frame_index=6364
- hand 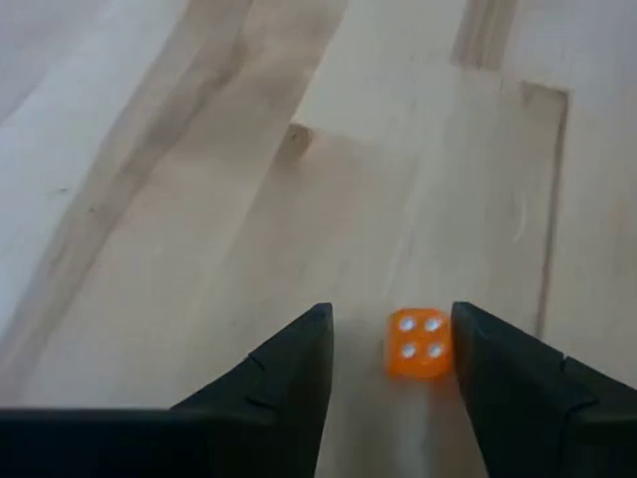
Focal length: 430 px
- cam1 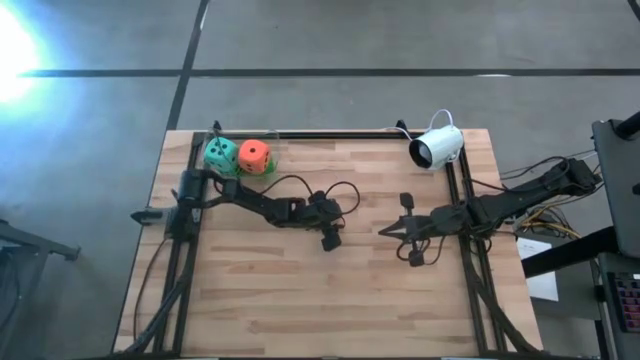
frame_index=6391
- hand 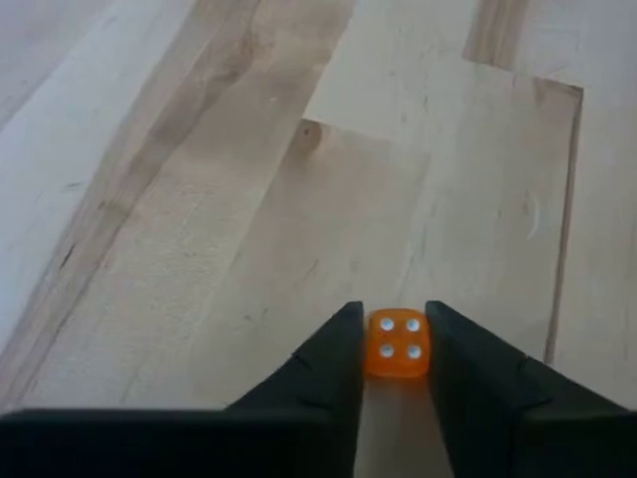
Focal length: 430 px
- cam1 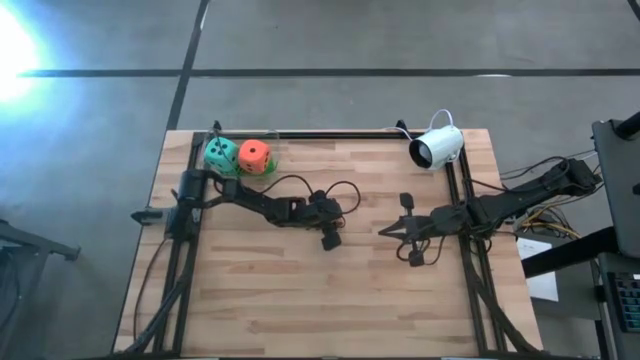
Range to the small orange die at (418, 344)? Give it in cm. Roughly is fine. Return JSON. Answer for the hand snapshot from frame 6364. {"estimate_cm": 10}
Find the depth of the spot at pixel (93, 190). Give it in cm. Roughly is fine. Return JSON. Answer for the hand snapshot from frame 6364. {"estimate_cm": 13}
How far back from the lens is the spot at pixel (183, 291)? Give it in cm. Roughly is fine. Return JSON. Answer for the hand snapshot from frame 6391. {"estimate_cm": 11}
